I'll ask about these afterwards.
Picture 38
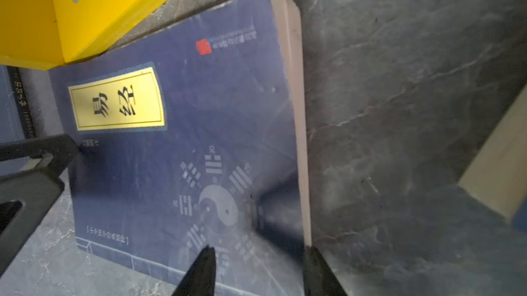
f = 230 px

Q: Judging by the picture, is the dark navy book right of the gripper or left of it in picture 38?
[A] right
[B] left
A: [B]
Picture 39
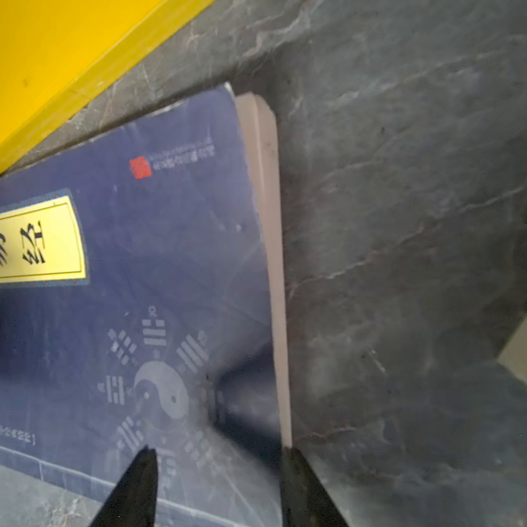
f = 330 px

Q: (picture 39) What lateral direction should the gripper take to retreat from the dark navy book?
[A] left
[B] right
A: [B]
